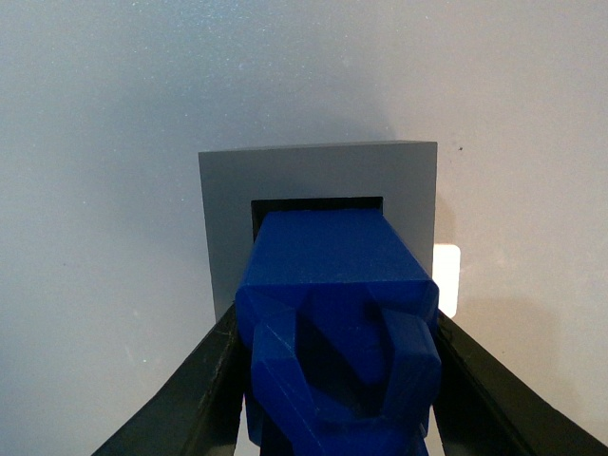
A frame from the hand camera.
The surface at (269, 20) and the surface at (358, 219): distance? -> Roughly 140mm
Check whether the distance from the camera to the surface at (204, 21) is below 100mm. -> No
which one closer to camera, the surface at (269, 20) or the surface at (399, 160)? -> The surface at (399, 160)
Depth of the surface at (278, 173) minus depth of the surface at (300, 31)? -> Roughly -64mm
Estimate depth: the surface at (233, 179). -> Roughly 143mm
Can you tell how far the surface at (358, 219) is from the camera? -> Roughly 129mm
